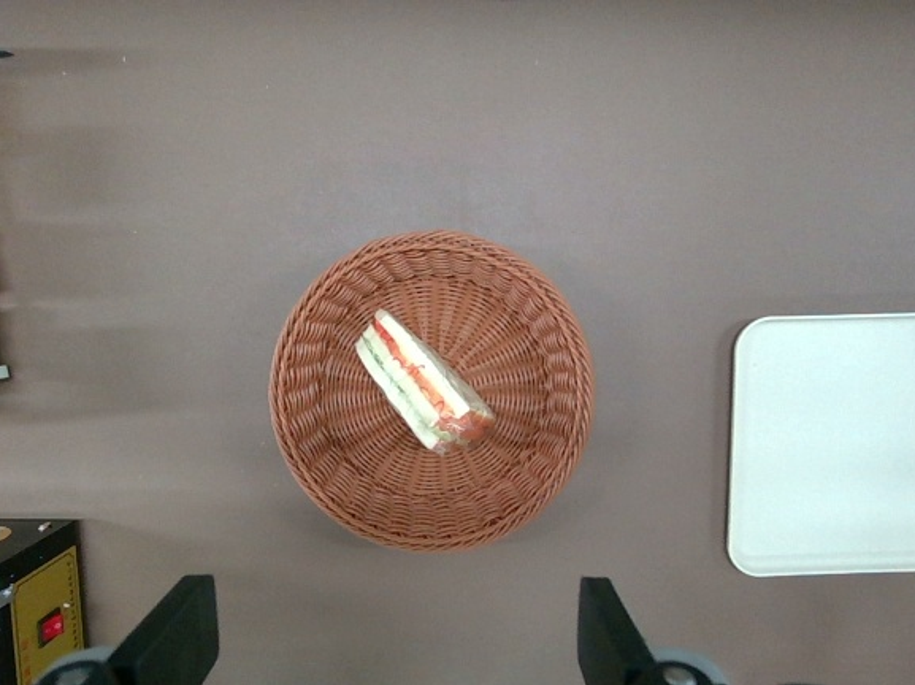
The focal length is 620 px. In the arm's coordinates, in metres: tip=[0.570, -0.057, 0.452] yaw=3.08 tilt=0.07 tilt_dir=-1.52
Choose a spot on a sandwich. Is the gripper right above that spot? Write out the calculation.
Sandwich: pixel (421, 386)
Where the gripper would land: (434, 414)
Offset right in the picture ≈ -0.011 m
Offset up in the picture ≈ 0.021 m
Picture right, in the arm's axes = (cos(yaw), sin(yaw)) = (cos(3.08), sin(3.08)) = (-0.998, 0.062)
Picture up, in the arm's axes = (-sin(yaw), cos(yaw)) = (-0.062, -0.998)
Move = offset right · picture right + offset up · picture up = -0.011 · (-0.998, 0.062) + 0.021 · (-0.062, -0.998) = (0.010, -0.022) m
Goal = tip + move = (0.570, -0.057) + (0.010, -0.022) = (0.580, -0.079) m
Distance to move = √(0.010² + (-0.022)²) = 0.024 m
Lined up (within 0.02 m)? 0.024 ≥ 0.02, so no
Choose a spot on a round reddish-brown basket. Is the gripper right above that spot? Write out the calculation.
Round reddish-brown basket: pixel (319, 460)
Where the gripper would land: (434, 414)
Offset right in the picture ≈ -0.113 m
Offset up in the picture ≈ -0.056 m
Picture right, in the arm's axes = (cos(yaw), sin(yaw)) = (cos(3.08), sin(3.08)) = (-0.998, 0.062)
Picture up, in the arm's axes = (-sin(yaw), cos(yaw)) = (-0.062, -0.998)
Move = offset right · picture right + offset up · picture up = -0.113 · (-0.998, 0.062) + (-0.056) · (-0.062, -0.998) = (0.116, 0.049) m
Goal = tip + move = (0.570, -0.057) + (0.116, 0.049) = (0.686, -0.008) m
Distance to move = √(0.116² + 0.049²) = 0.126 m
Lined up (within 0.02 m)? 0.126 ≥ 0.02, so no
